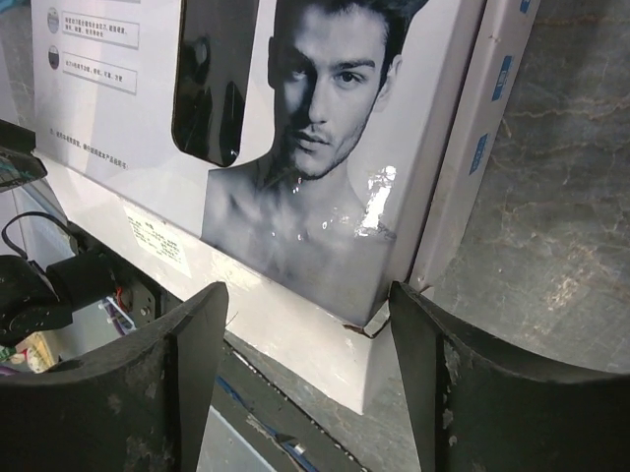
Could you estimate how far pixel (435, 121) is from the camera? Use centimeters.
approximately 11.5 cm
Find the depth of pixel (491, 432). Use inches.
approximately 2.6 in
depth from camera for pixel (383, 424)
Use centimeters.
approximately 29.4 cm
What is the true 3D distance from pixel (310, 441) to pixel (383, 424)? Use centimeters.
approximately 9.8 cm
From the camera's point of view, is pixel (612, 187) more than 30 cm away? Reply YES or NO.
NO
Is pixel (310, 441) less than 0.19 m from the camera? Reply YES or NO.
NO
